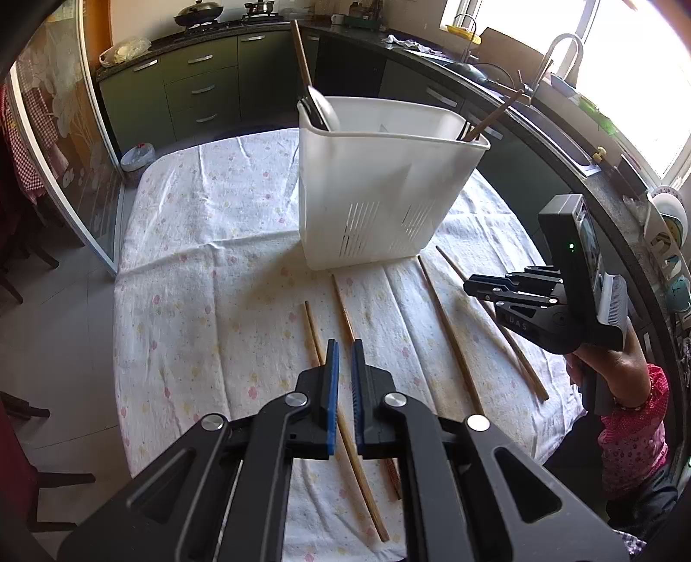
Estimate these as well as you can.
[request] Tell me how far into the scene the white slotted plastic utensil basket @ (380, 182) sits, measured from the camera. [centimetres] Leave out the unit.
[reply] 17.8
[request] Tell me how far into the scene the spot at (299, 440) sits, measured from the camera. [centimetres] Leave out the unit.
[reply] 6.5
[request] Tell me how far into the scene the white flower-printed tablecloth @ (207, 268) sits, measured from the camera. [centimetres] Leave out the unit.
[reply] 25.5
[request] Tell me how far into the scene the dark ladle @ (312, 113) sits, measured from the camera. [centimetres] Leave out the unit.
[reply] 14.5
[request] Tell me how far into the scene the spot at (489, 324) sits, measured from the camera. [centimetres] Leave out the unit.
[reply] 27.0
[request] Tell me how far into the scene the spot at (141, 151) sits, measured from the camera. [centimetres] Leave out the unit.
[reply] 113.0
